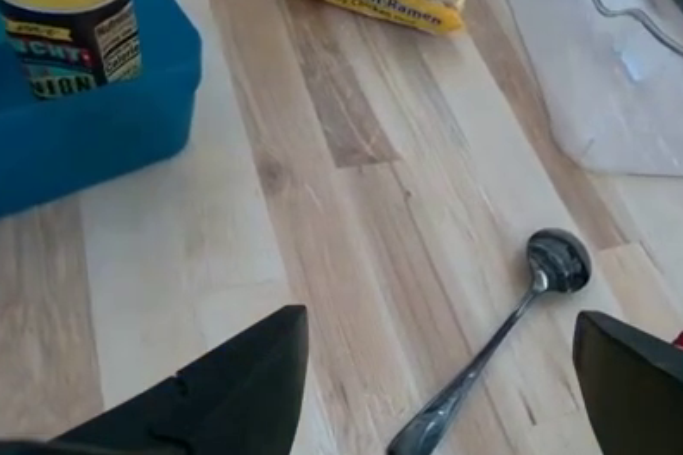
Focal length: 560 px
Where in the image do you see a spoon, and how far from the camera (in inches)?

(487, 347), 10.9 inches

